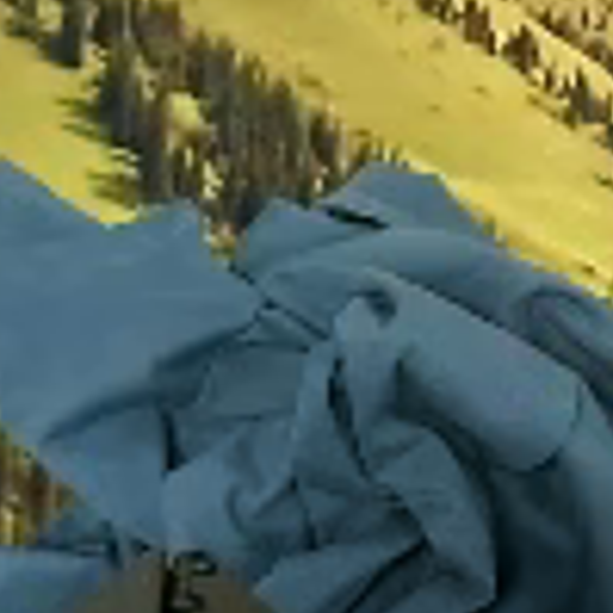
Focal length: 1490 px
| pixel (430, 139) range from camera | 0.53 metres |
| pixel (585, 195) depth estimate | 0.53 metres |
| pixel (269, 46) distance from viewpoint | 0.53 metres |
| lens-to-pixel (479, 182) distance | 0.53 metres |
